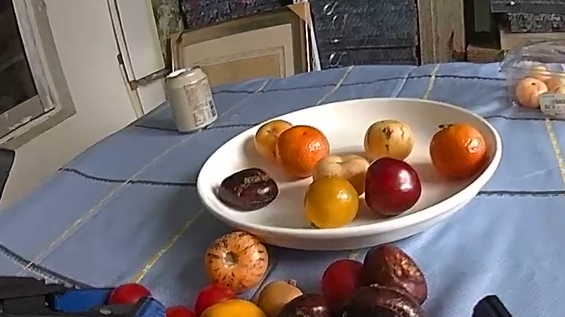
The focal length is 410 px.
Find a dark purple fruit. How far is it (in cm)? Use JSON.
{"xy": [388, 268], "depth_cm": 20.7}
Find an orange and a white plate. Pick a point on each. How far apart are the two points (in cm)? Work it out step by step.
Orange: pixel (458, 145), depth ≈ 29.7 cm
White plate: pixel (424, 118), depth ≈ 40.7 cm
Gap in the image plane ≈ 4.1 cm
Depth gap = 40.7 - 29.7 = 11.0 cm
Total distance = √(gap in the image plane² + depth gap²) = √(4.1² + 11.0²) = 11.7 cm
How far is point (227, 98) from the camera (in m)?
0.708
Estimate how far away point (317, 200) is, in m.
0.274
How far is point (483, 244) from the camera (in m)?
0.257
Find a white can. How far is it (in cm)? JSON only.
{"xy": [189, 94], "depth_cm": 55.4}
